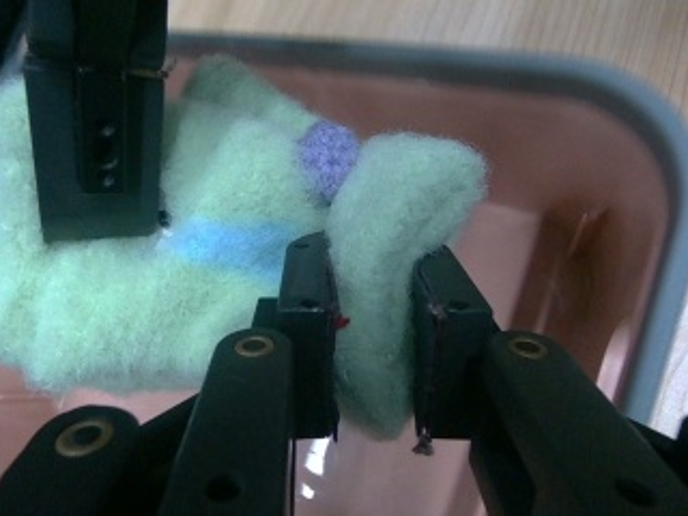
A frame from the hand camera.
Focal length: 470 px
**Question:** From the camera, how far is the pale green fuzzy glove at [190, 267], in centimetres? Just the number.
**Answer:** 9.4

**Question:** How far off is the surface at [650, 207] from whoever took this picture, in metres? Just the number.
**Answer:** 0.114

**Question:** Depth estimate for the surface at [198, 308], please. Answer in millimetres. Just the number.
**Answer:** 92

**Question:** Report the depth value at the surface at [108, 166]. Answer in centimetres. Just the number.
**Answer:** 7.9

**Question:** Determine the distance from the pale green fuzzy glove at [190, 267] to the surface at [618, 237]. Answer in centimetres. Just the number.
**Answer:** 12.4

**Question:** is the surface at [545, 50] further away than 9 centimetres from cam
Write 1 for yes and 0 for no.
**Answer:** 1

